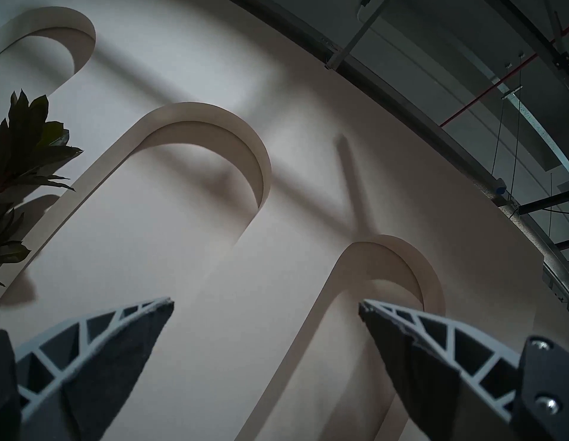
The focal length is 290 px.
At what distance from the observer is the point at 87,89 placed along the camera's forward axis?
1368 mm

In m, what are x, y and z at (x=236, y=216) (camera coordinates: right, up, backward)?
(-0.271, 0.023, -1.640)

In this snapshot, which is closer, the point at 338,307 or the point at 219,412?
the point at 219,412

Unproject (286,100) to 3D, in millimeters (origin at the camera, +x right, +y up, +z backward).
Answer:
(18, 741, -1748)

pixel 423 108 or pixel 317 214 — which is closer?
pixel 317 214

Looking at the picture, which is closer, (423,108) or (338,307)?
(338,307)

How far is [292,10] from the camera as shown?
3409 mm

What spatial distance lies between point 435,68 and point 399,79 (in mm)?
475

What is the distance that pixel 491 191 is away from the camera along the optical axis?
2194 millimetres

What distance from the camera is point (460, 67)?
11.165 feet

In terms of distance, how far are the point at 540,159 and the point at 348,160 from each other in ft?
12.822

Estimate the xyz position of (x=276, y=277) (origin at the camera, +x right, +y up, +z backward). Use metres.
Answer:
(-0.036, -0.282, -1.412)

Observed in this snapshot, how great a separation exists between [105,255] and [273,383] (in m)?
1.082

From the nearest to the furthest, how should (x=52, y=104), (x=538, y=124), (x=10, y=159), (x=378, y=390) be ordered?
(x=10, y=159) < (x=52, y=104) < (x=378, y=390) < (x=538, y=124)

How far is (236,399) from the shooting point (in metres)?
1.192

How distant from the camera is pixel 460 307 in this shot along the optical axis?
1.715 m

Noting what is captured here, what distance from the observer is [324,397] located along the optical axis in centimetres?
149.2

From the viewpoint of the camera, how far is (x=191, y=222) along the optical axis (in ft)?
5.069

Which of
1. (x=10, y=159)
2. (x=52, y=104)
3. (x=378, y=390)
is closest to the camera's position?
(x=10, y=159)

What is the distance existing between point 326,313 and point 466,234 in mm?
1117

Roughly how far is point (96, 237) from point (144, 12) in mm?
1455

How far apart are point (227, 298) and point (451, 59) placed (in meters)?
3.986

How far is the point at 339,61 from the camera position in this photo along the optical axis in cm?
189.2
